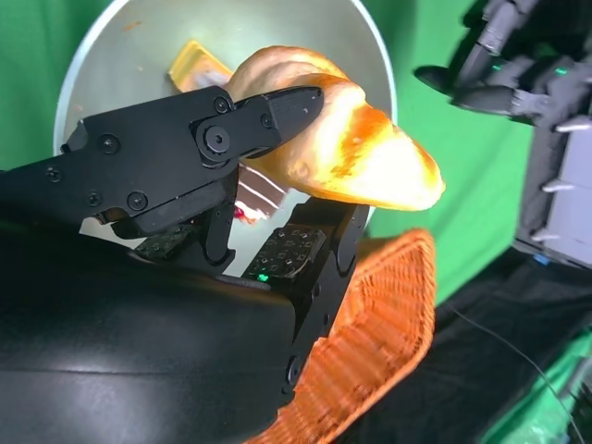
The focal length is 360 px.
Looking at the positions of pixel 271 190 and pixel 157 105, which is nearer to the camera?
pixel 157 105

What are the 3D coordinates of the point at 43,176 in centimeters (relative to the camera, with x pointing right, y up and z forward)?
(-5.7, 1.0, 7.9)

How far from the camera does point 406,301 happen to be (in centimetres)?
39.2

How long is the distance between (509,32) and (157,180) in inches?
10.75

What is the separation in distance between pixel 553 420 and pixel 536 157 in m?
1.61

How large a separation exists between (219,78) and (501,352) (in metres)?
0.89

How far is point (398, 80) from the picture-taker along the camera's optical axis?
0.35 m

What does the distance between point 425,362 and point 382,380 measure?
533 mm

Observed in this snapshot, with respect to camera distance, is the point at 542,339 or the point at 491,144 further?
the point at 542,339

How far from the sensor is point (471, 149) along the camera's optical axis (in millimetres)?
463

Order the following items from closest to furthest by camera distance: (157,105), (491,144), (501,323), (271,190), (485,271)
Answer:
(157,105)
(271,190)
(491,144)
(501,323)
(485,271)

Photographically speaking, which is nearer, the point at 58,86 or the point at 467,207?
the point at 58,86

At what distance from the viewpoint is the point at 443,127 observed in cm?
41.7

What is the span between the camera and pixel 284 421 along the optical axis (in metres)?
0.37

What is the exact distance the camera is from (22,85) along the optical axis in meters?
0.20

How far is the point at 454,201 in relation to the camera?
0.48 meters

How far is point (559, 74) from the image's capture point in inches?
9.31

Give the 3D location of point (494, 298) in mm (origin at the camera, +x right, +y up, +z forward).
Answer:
(509, -204, 942)

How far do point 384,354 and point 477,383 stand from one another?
0.53 m

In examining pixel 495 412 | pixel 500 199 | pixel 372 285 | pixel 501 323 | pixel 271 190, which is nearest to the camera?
pixel 271 190

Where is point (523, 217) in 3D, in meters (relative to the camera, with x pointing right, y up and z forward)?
(1.343, 0.021, 2.162)

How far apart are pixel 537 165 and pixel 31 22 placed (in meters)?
2.38

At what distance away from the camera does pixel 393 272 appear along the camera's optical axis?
1.249 feet
